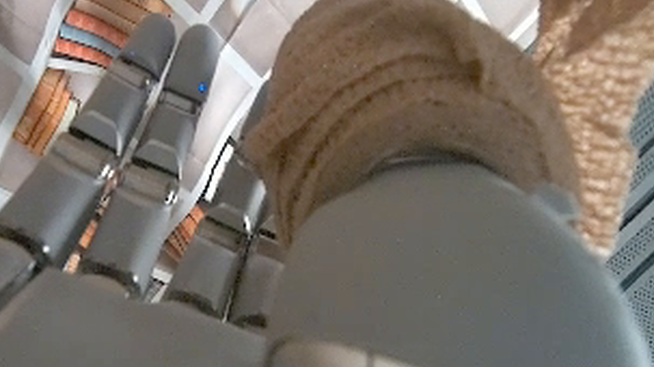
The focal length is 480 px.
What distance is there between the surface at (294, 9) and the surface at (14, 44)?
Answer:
About 38.7 cm.
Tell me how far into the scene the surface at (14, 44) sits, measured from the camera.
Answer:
It's 54.2 cm away.
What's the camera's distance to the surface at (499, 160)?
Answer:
Roughly 8.2 cm from the viewpoint.
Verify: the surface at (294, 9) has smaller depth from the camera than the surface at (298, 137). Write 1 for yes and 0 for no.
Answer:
0
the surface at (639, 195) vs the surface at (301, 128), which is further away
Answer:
The surface at (639, 195) is more distant.
